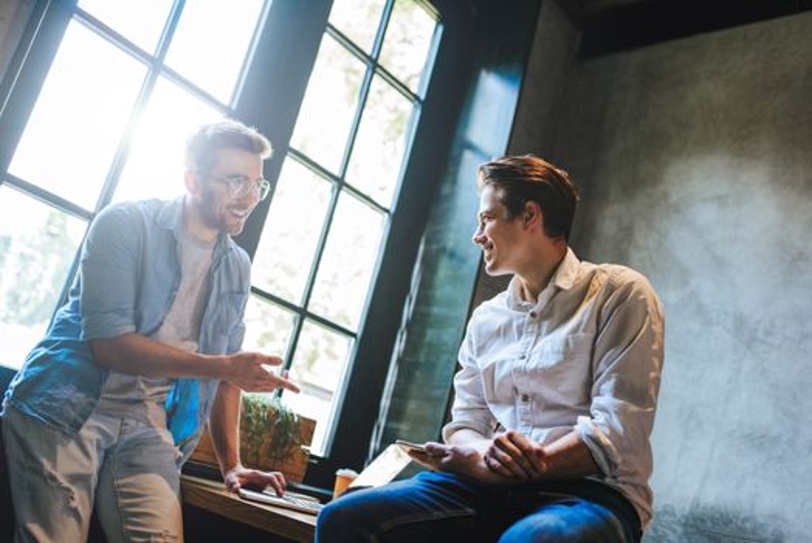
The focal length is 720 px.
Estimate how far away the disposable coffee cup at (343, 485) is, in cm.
242.8
